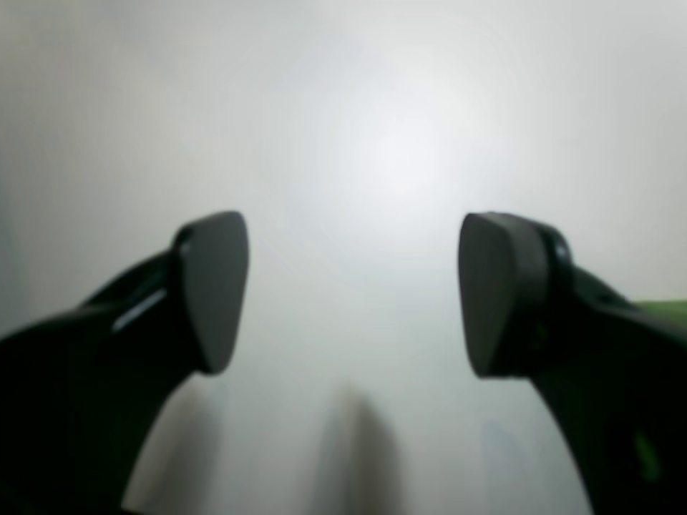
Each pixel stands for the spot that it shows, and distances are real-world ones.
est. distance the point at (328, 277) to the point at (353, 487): 91 millimetres
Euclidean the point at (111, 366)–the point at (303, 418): 120 millimetres
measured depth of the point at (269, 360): 176 millimetres
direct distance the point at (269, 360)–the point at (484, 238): 121 millimetres
